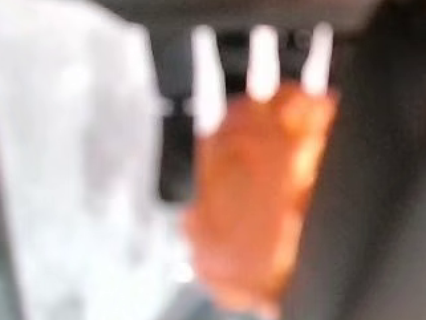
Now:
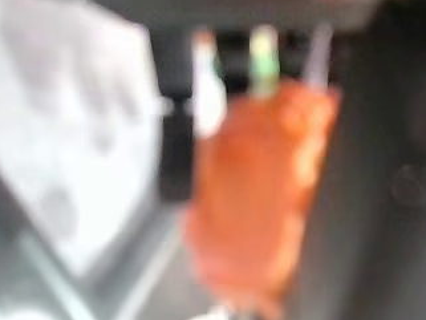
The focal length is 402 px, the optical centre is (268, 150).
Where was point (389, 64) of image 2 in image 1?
on the gripper
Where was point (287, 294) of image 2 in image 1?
on the gripper
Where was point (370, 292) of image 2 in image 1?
on the gripper
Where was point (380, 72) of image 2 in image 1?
on the gripper
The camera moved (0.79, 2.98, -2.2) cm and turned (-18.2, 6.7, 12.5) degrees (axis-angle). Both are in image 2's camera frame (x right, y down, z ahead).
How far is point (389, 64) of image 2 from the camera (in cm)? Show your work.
Same point in image 1: it moves with the camera, so can't triangulate
Estimated depth ≈ 5.5 cm
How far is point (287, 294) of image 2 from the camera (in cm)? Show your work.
Same point in image 1: it moves with the camera, so can't triangulate
Estimated depth ≈ 9.1 cm
